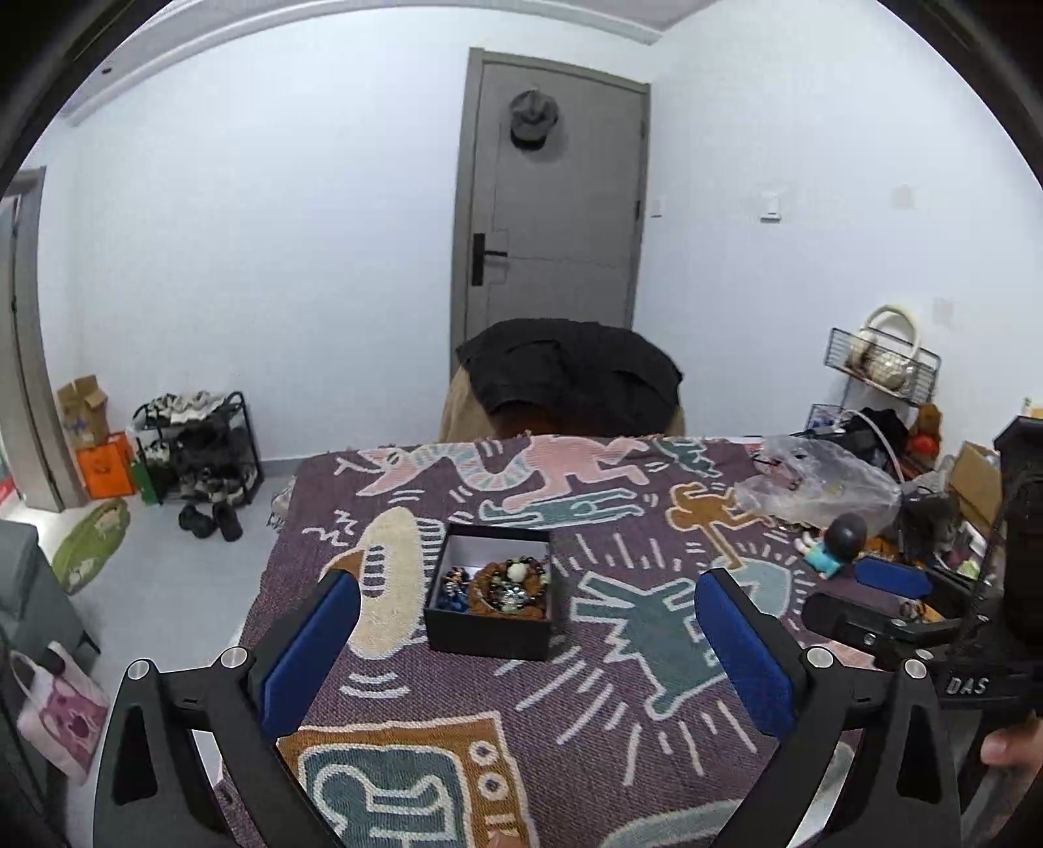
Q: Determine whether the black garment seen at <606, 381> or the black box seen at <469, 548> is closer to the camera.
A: The black box.
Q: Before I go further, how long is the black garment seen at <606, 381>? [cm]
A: Approx. 48.2 cm.
